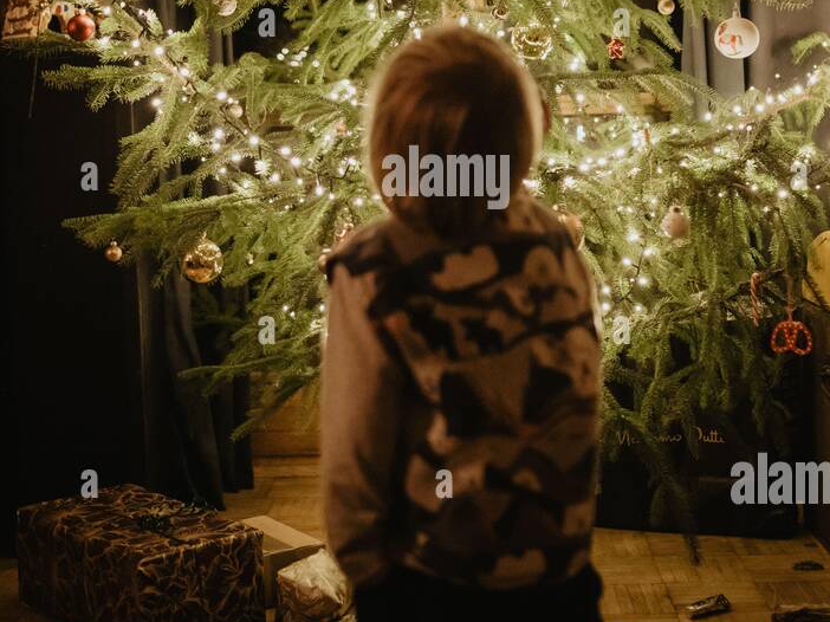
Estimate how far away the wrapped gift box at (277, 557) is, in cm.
273.4
